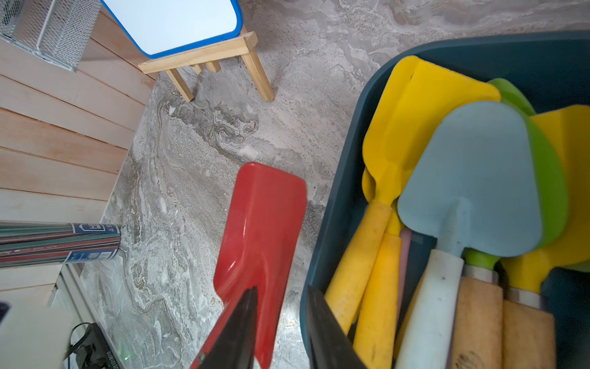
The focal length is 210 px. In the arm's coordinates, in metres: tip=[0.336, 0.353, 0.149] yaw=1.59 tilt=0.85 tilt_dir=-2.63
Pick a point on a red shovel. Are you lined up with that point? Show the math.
Red shovel: pixel (244, 259)
Where the gripper would land if lowered vertically: (331, 276)
Error right in the picture: about -0.027 m
Error up in the picture: about 0.016 m
Picture right, in the arm's axes = (cos(yaw), sin(yaw)) = (cos(1.59), sin(1.59)) = (-0.019, 1.000)
Picture up, in the arm's axes = (-sin(yaw), cos(yaw)) = (-1.000, -0.019)
Move = error right * picture right + error up * picture up = -0.027 * (-0.019, 1.000) + 0.016 * (-1.000, -0.019) = (-0.015, -0.027) m
Target = tip + move = (0.336, 0.353) + (-0.015, -0.027) = (0.321, 0.326) m
Distance to move = sqrt((-0.015)^2 + (-0.027)^2) = 0.031 m
Lined up (within 0.02 m)? 0.031 >= 0.02, so no
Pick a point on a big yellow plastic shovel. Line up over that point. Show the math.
Big yellow plastic shovel: pixel (425, 91)
Where the gripper would land if lowered vertically: (331, 276)
Error right in the picture: about 0.079 m
Error up in the picture: about 0.125 m
Picture right, in the arm's axes = (cos(yaw), sin(yaw)) = (cos(1.59), sin(1.59)) = (-0.019, 1.000)
Picture up, in the arm's axes = (-sin(yaw), cos(yaw)) = (-1.000, -0.019)
Move = error right * picture right + error up * picture up = 0.079 * (-0.019, 1.000) + 0.125 * (-1.000, -0.019) = (-0.127, 0.077) m
Target = tip + move = (0.336, 0.353) + (-0.127, 0.077) = (0.209, 0.430) m
Distance to move = sqrt((-0.127)^2 + 0.077^2) = 0.149 m
Lined up to begin with (within 0.02 m)? 0.149 >= 0.02, so no
